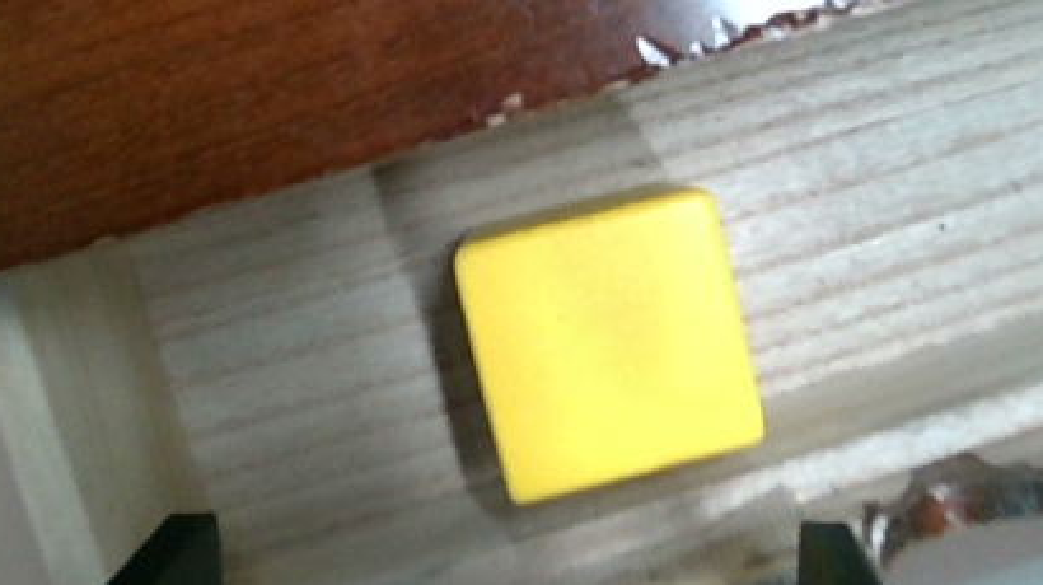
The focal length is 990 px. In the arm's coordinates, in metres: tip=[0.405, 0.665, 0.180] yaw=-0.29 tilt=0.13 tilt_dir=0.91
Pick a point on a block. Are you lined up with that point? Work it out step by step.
Block: pixel (604, 342)
Spot straight below the gripper: (520, 511)
Offset right in the image ≈ 0.016 m
Offset up in the image ≈ 0.031 m
Image right, in the arm's axes = (cos(yaw), sin(yaw)) = (cos(-0.29), sin(-0.29)) = (0.958, -0.286)
Image up, in the arm's axes = (-sin(yaw), cos(yaw)) = (0.286, 0.958)
Move = offset right × image right + offset up × image up = 0.016 × (0.958, -0.286) + 0.031 × (0.286, 0.958) = (0.024, 0.025) m
Target = tip + move = (0.405, 0.665) + (0.024, 0.025) = (0.429, 0.690) m
Distance to move = √(0.024² + 0.025²) = 0.035 m
Lined up (within 0.02 m)? 0.035 ≥ 0.02, so no
